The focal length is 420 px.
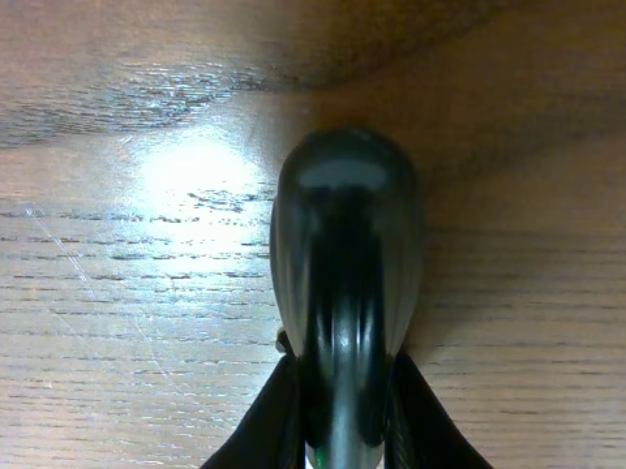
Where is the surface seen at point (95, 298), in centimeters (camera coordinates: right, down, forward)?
(-4.6, 1.4, 9.2)

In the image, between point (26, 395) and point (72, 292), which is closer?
point (72, 292)

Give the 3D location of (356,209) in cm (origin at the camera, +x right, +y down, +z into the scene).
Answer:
(0.7, -0.4, 6.5)

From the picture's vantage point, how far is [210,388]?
0.105 metres

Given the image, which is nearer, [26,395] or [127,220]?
[127,220]

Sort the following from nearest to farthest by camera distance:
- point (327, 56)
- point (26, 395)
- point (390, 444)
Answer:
point (327, 56) → point (390, 444) → point (26, 395)

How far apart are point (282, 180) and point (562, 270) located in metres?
0.054

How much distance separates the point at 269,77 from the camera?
63 millimetres

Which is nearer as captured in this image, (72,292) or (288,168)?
(288,168)

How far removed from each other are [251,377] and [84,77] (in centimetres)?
7.0

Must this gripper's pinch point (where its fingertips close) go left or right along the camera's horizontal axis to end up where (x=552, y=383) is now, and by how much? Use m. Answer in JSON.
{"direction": "right", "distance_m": 0.048}

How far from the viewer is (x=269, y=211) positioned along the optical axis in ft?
0.247

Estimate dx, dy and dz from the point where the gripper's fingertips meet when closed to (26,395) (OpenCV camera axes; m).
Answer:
(-0.080, 0.007, 0.019)

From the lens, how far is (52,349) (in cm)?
10.3

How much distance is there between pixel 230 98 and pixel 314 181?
0.71 inches

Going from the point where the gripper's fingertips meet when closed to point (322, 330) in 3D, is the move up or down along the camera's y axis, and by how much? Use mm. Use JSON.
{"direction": "up", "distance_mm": 18}

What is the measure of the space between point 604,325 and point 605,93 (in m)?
0.048

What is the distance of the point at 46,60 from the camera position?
0.065 metres

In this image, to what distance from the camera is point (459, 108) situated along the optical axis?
0.062 meters

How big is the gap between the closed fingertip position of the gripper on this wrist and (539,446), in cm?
5.7

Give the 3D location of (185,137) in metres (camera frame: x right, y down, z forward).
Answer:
(-0.020, -0.016, 0.069)

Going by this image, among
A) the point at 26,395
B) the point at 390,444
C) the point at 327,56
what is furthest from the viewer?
the point at 26,395

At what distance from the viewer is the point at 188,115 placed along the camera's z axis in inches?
2.64

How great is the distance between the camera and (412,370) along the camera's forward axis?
8.3 centimetres

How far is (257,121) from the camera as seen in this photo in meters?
0.066
